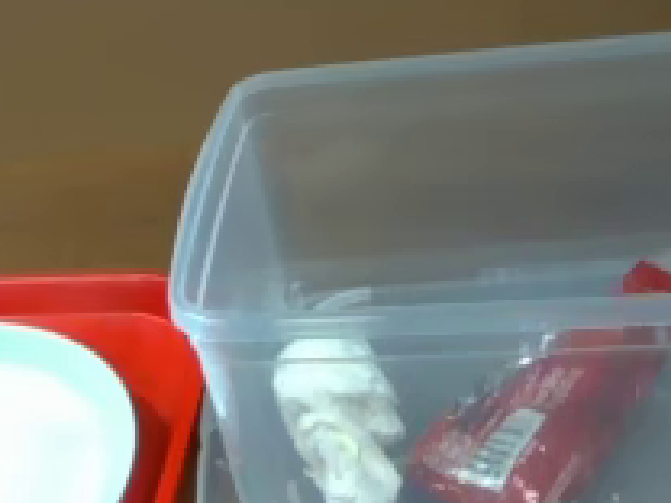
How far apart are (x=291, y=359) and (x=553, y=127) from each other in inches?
7.54

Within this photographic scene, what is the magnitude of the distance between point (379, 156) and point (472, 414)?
6.59 inches

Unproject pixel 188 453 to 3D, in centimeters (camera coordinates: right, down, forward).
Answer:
(-5.4, 7.3, 38.5)

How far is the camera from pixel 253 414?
30.7cm

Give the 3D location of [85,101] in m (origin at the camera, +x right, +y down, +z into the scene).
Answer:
(-0.152, -0.091, 0.618)

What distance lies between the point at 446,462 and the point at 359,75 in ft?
0.573

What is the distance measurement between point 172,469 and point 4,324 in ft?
0.368

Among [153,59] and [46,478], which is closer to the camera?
[46,478]

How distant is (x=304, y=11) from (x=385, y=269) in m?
0.193

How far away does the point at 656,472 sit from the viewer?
0.303 m

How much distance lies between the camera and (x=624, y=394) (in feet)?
0.941

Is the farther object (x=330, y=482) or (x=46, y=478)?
(x=46, y=478)

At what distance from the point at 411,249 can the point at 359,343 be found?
0.614ft

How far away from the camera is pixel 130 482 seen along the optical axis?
0.374 metres

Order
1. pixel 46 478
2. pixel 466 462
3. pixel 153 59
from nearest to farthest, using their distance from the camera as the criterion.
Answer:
pixel 466 462 → pixel 46 478 → pixel 153 59

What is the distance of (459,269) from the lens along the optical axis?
46.6 cm

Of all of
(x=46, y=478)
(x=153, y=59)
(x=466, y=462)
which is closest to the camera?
(x=466, y=462)

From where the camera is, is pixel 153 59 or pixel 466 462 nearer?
pixel 466 462

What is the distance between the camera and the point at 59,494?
36.6cm

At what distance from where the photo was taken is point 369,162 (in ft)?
1.436

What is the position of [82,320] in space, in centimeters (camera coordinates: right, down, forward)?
(-11.5, 3.1, 46.6)

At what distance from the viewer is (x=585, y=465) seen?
302mm

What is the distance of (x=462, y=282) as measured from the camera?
0.462 metres
